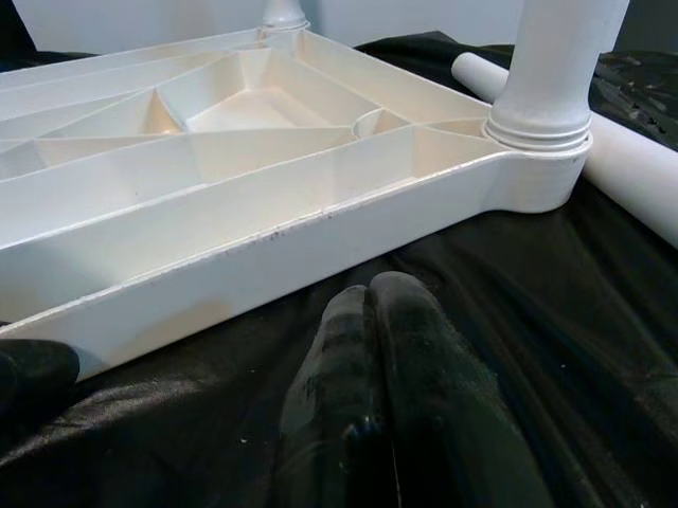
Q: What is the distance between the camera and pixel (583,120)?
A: Roughly 6.7in.
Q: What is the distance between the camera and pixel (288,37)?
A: Roughly 14.1in.
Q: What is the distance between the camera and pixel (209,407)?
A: Roughly 5.0in.
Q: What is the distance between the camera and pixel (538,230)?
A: Roughly 7.6in.
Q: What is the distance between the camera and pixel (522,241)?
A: Roughly 7.3in.
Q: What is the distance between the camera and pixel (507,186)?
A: Roughly 7.3in.
